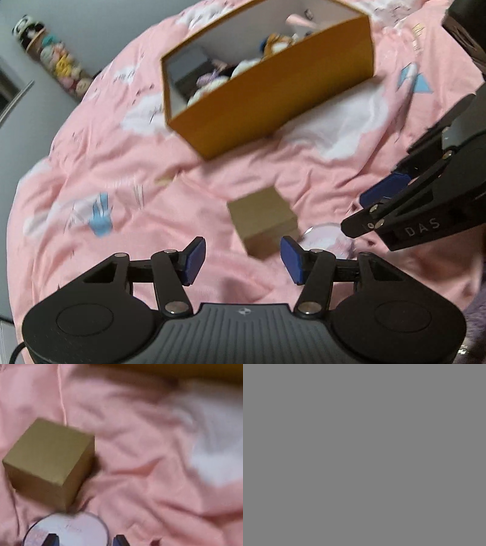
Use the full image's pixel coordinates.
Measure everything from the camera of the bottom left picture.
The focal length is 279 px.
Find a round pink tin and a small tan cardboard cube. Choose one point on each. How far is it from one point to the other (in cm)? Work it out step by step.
Round pink tin: pixel (69, 541), depth ≈ 21.6 cm
Small tan cardboard cube: pixel (50, 463), depth ≈ 22.1 cm
Offset across the image ≈ 6.4 cm
Depth offset = 22.1 - 21.6 = 0.5 cm
Straight-line distance = sqrt(offset across the image^2 + depth offset^2) = sqrt(6.4^2 + 0.5^2) = 6.4 cm
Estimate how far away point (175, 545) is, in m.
0.198
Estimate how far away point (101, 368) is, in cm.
28.7
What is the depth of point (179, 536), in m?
0.200
